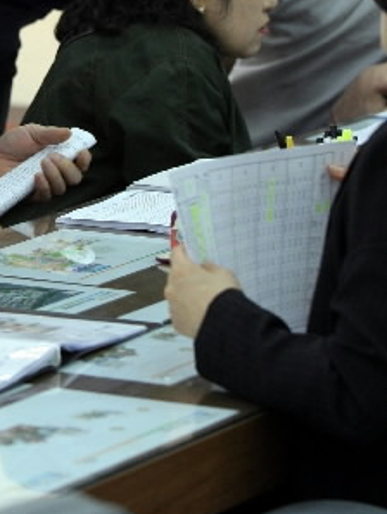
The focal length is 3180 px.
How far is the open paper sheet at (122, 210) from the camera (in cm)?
401.6
